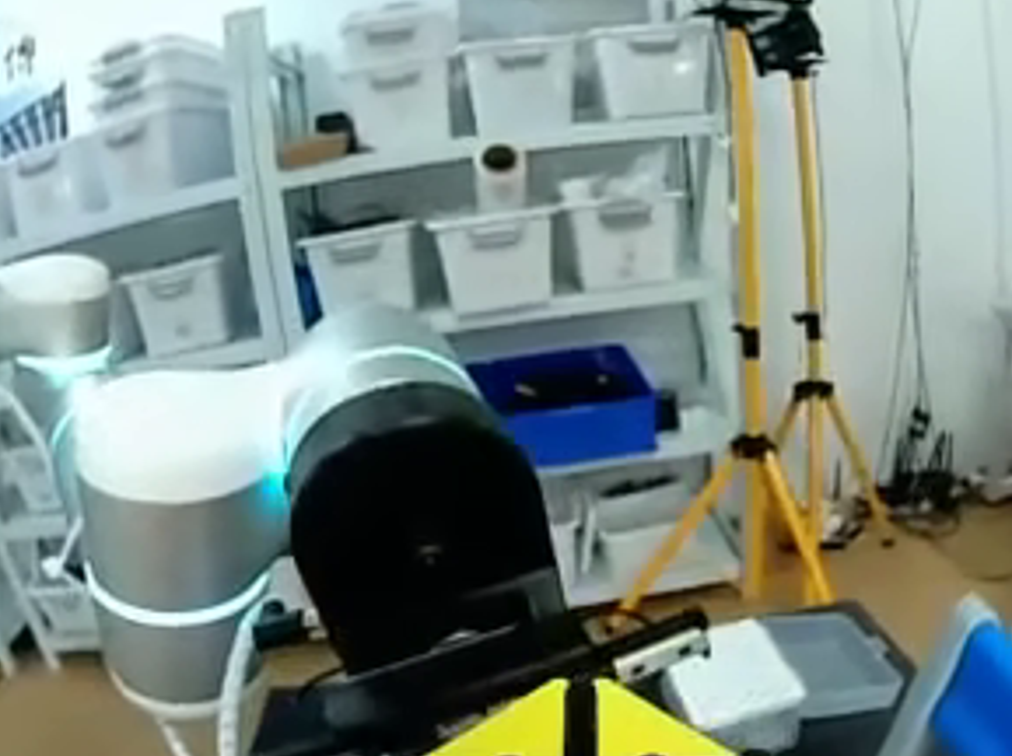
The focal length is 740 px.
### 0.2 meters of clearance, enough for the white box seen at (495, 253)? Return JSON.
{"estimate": false}

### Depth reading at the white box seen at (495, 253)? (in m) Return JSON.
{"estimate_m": 1.67}

